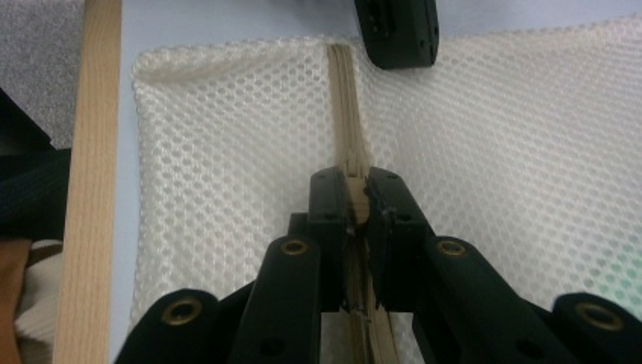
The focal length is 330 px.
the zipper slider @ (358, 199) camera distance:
9 cm
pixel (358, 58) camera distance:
13 cm
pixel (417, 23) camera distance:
12 cm
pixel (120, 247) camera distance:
12 cm
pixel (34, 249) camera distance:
19 cm
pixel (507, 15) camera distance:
16 cm
